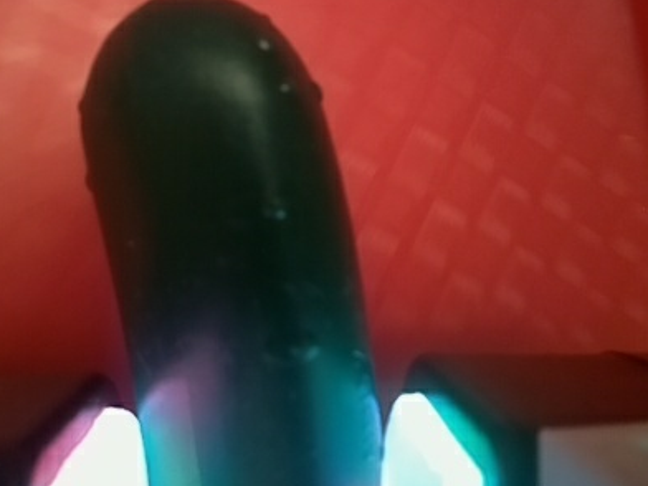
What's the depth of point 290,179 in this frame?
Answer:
About 6 centimetres.
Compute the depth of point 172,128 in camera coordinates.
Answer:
About 6 centimetres.
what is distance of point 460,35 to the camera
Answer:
About 9 centimetres.
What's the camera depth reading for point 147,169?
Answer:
About 6 centimetres.
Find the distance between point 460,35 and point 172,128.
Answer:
About 5 centimetres.
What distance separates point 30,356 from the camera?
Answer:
About 7 centimetres.
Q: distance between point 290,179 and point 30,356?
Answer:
About 4 centimetres.
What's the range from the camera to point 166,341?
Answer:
About 6 centimetres.
